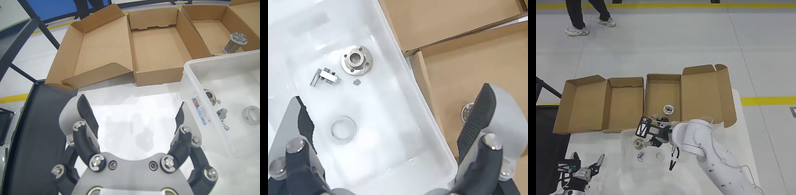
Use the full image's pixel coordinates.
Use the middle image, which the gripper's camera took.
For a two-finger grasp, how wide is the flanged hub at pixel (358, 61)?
2.3 inches.

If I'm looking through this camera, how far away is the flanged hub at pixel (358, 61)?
12.9 inches.

